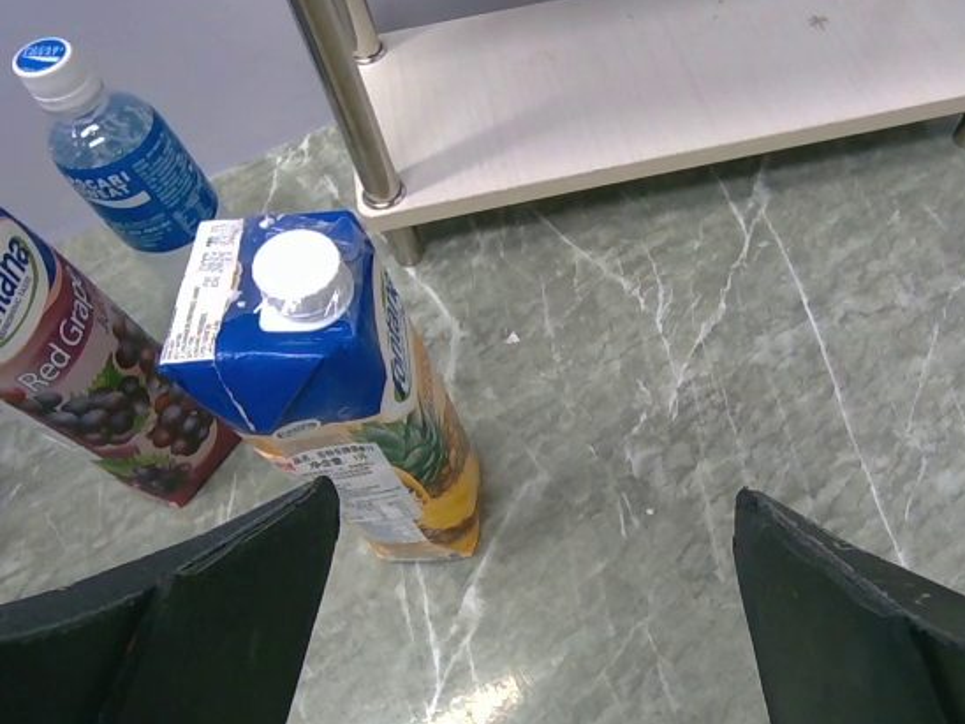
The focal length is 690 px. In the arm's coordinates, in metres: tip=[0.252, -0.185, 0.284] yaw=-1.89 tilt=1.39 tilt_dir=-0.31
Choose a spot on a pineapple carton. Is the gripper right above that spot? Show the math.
Pineapple carton: pixel (294, 344)
Where the gripper would land: (572, 686)
Offset right in the image ≈ -0.085 m
Offset up in the image ≈ 0.073 m
Image right, in the arm's axes = (cos(yaw), sin(yaw)) = (cos(-1.89), sin(-1.89)) = (-0.314, -0.949)
Image up, in the arm's axes = (-sin(yaw), cos(yaw)) = (0.949, -0.314)
Move = offset right × image right + offset up × image up = -0.085 × (-0.314, -0.949) + 0.073 × (0.949, -0.314) = (0.096, 0.058) m
Target = tip + move = (0.252, -0.185) + (0.096, 0.058) = (0.348, -0.127) m
Distance to move = √(0.096² + 0.058²) = 0.112 m
Lined up (within 0.02 m)? 0.112 ≥ 0.02, so no
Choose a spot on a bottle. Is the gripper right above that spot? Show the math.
Bottle: pixel (111, 143)
Where the gripper would land: (572, 686)
Offset right in the image ≈ -0.245 m
Offset up in the image ≈ 0.248 m
Image right, in the arm's axes = (cos(yaw), sin(yaw)) = (cos(-1.89), sin(-1.89)) = (-0.314, -0.949)
Image up, in the arm's axes = (-sin(yaw), cos(yaw)) = (0.949, -0.314)
Move = offset right × image right + offset up × image up = -0.245 × (-0.314, -0.949) + 0.248 × (0.949, -0.314) = (0.312, 0.155) m
Target = tip + move = (0.252, -0.185) + (0.312, 0.155) = (0.564, -0.030) m
Distance to move = √(0.312² + 0.155²) = 0.348 m
Lined up (within 0.02 m)? 0.348 ≥ 0.02, so no
